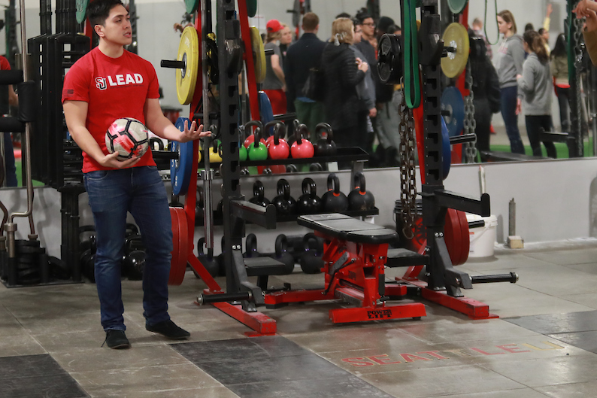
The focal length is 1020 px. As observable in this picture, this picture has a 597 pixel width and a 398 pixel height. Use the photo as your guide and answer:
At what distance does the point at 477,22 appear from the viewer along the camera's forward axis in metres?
8.03

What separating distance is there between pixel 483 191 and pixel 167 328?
350 cm

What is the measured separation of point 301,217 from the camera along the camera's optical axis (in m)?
5.96

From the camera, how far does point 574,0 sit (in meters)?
8.01

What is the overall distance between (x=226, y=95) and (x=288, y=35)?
2256 mm

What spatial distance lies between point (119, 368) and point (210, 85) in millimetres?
1796

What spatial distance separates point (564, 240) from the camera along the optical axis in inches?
314

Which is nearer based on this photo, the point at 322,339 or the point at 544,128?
the point at 322,339

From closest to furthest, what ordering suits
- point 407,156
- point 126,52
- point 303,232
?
point 126,52 < point 407,156 < point 303,232

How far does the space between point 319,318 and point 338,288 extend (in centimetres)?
34

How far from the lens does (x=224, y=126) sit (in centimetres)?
539

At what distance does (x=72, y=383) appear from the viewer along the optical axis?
4.34m

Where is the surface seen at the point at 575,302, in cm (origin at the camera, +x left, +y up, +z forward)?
(-157, -59, 581)

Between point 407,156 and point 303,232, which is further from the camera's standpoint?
point 303,232

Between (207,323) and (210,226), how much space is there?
716mm

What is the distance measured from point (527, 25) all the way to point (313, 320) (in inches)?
148

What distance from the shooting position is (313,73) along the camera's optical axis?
297 inches

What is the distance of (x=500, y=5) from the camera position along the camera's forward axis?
26.3ft

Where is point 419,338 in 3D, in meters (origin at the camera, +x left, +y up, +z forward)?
(-0.60, -0.68, 5.05)

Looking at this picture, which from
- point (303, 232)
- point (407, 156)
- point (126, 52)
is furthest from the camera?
point (303, 232)

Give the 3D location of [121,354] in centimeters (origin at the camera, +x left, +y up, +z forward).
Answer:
(83, -73, 483)

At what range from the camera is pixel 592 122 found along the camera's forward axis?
8.25 m
